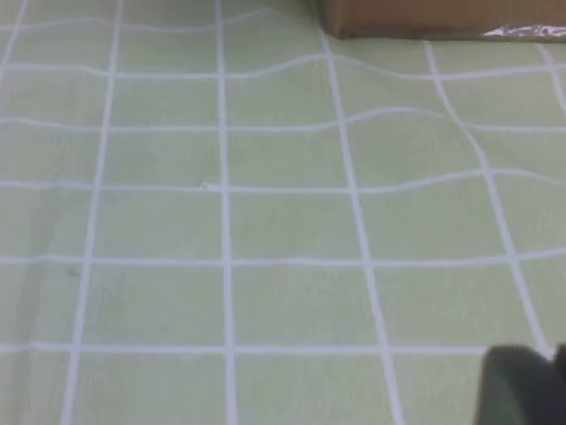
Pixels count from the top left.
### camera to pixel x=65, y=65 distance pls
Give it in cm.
Estimated at 38.1 cm.

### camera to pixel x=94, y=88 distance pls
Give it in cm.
Estimated at 36.9 cm.

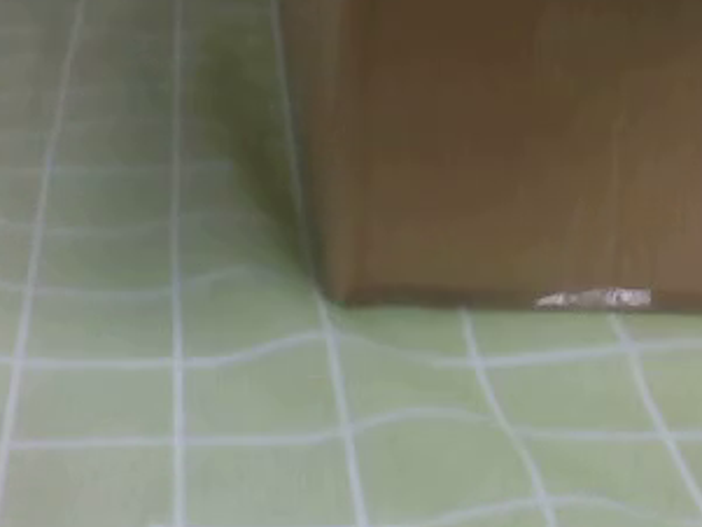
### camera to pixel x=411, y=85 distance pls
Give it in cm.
Estimated at 39.1 cm.

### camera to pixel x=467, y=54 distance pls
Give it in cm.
Estimated at 38.8 cm.

